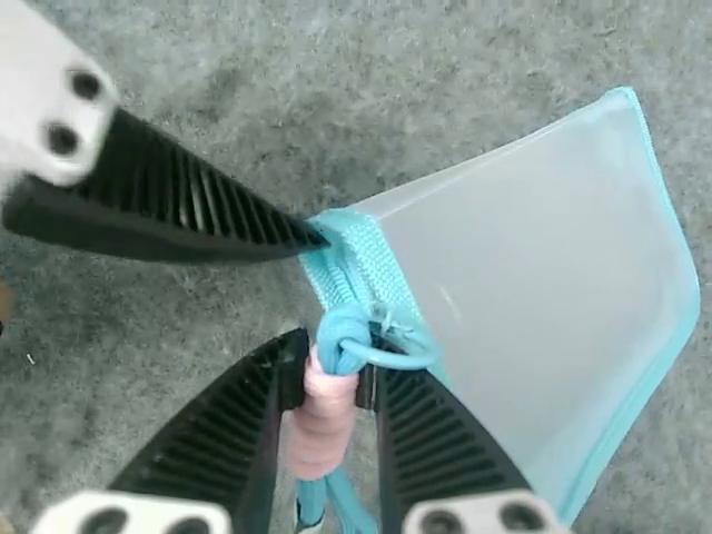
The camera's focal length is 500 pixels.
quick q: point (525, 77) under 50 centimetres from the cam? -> yes
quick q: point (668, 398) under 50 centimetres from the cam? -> yes
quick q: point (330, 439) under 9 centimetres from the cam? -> no
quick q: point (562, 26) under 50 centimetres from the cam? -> yes
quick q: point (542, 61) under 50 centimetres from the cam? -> yes
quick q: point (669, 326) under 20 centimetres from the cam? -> no
